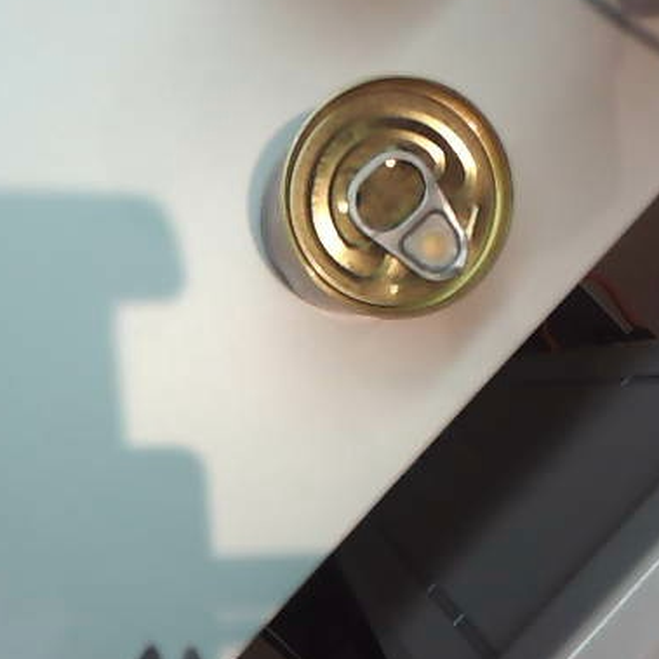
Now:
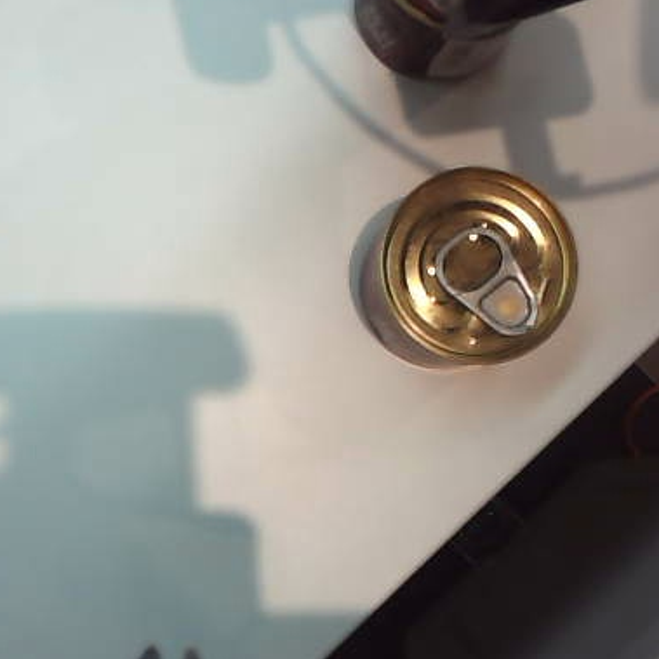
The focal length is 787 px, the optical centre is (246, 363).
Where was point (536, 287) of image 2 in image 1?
[465, 221]
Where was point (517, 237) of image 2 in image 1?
[442, 161]
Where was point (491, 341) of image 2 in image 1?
[415, 288]
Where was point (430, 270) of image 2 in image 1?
[341, 206]
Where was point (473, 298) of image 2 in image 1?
[393, 238]
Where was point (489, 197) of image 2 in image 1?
[408, 112]
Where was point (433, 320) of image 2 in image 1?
[348, 265]
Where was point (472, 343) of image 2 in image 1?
[393, 292]
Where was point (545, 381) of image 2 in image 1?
[474, 321]
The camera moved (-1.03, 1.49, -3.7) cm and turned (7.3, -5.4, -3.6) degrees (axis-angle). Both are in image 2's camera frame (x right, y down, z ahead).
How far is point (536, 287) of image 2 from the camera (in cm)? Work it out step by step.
In image 1: (465, 221)
Lens distortion: small
With the camera's turn undone = (465, 221) rotated by (-7.3, 5.4, 3.6) degrees = (549, 336)
Shift in y = 336 - 287 = 49 px
Pixels from centre = 336 - 363 = -27 px
Depth = (focal length * move down - pixels from centre * move ahead) / shift = (787 * 1.49 - (-27) * (-3.7)) / 49 = (1172.63 - 99.9) / 49 = 1072.73 / 49 = 21.9 cm
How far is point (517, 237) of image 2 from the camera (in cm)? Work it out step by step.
In image 1: (442, 161)
Lens distortion: small
With the camera's turn undone = (442, 161) rotated by (-7.3, 5.4, 3.6) degrees = (527, 276)
Shift in y = 276 - 237 = 39 px
Pixels from centre = 276 - 363 = -87 px
Depth = (focal length * move down - pixels from centre * move ahead) / shift = (787 * 1.49 - (-87) * (-3.7)) / 39 = (1172.63 - 321.9) / 39 = 850.73 / 39 = 21.8 cm
